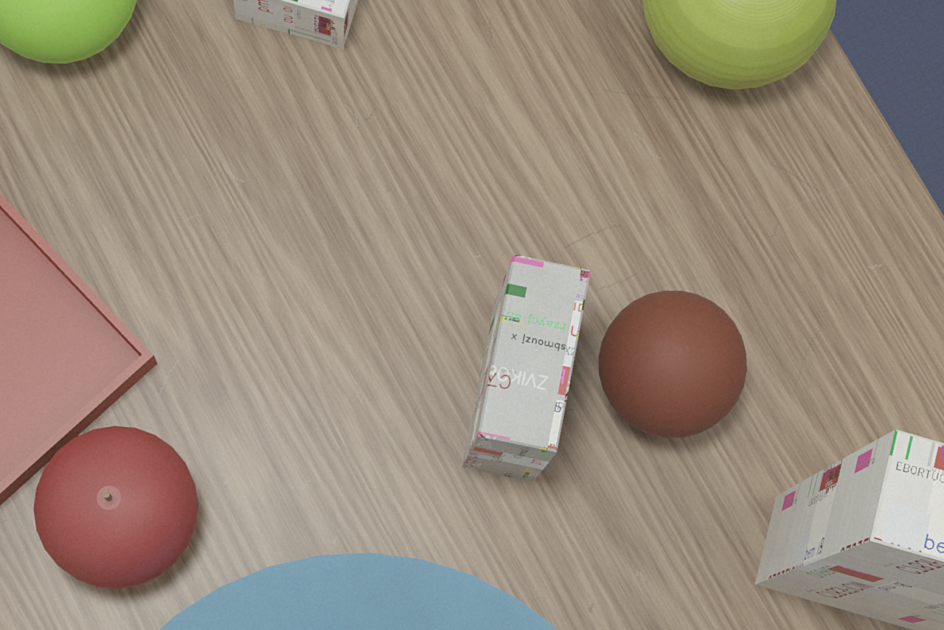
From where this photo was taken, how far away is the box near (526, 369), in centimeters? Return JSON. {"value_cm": 69.8}
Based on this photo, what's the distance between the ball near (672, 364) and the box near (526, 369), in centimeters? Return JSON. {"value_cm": 6.2}
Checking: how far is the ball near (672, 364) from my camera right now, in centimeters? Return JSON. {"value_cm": 72.7}
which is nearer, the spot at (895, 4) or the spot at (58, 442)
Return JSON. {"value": "spot at (58, 442)"}
